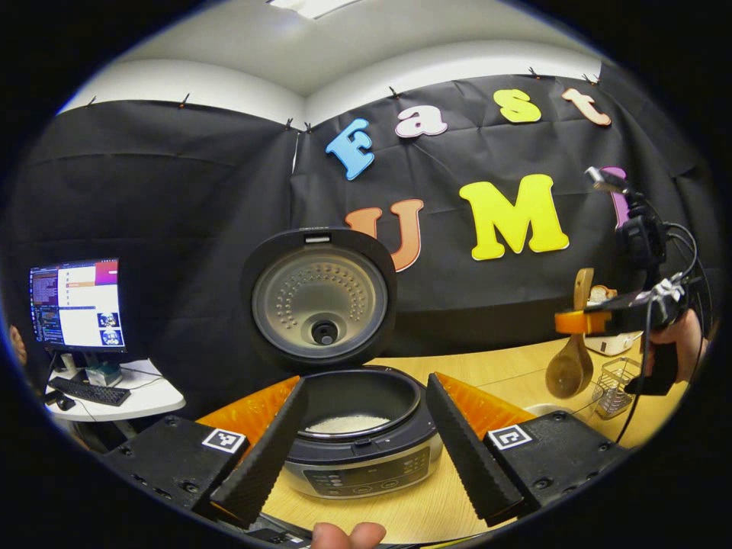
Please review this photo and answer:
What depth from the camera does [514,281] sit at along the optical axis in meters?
0.65

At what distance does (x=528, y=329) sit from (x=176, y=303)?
4.067 feet

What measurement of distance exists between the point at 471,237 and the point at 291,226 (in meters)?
0.75

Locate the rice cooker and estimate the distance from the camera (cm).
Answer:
[361, 457], 15.1 cm

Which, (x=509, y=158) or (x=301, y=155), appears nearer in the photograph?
(x=509, y=158)

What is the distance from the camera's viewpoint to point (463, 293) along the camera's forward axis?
73.0cm

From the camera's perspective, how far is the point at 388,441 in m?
0.17

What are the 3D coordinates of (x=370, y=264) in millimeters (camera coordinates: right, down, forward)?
(7, -15, 327)

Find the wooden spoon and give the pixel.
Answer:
(568, 370)

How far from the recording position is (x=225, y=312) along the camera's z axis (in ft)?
2.70

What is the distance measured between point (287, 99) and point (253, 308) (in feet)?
6.43

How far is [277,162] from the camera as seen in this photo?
100.3 centimetres

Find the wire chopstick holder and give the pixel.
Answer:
(614,377)

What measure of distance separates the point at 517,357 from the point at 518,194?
57.8 cm

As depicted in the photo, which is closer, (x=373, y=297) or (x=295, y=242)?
(x=295, y=242)

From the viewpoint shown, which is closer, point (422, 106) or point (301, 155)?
point (422, 106)

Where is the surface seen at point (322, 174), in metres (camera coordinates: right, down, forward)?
(-0.199, -0.518, 1.014)

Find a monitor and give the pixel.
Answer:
[78, 303]

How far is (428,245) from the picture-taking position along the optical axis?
0.79 m

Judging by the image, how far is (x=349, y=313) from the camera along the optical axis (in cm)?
36.2

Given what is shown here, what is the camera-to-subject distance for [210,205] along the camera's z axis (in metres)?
0.78
